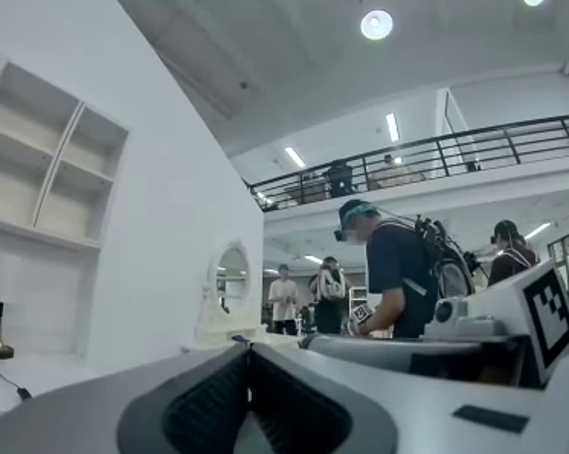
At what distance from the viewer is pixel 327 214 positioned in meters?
4.202

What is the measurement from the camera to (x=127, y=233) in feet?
3.595

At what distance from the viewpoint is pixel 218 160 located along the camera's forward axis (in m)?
1.933

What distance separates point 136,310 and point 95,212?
23.37 inches

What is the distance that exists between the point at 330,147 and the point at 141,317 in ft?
19.483

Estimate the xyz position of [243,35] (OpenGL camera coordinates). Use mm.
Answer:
(-678, 3801, -3734)

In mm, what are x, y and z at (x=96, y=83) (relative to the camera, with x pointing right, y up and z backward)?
(-1082, 885, -960)

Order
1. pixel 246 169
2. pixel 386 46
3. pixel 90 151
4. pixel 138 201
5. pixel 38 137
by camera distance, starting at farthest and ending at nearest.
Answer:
pixel 246 169
pixel 386 46
pixel 138 201
pixel 90 151
pixel 38 137

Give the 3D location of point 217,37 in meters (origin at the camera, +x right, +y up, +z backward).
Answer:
(-1.188, 3.792, -3.663)

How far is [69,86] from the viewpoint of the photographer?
808mm

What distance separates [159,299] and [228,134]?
508.6 cm

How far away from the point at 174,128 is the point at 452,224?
4.948 meters

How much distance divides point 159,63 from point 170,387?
2.131m

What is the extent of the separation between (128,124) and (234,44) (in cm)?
408.5

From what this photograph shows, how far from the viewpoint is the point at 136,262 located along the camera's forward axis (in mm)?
1128

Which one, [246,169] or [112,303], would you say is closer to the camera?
[112,303]

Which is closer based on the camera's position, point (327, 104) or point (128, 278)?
point (128, 278)

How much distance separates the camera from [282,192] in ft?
15.326

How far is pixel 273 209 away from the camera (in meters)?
4.824

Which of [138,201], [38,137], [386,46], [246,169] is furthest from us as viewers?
[246,169]

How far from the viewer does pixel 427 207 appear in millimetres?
3309

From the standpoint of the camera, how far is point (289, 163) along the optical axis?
259.64 inches
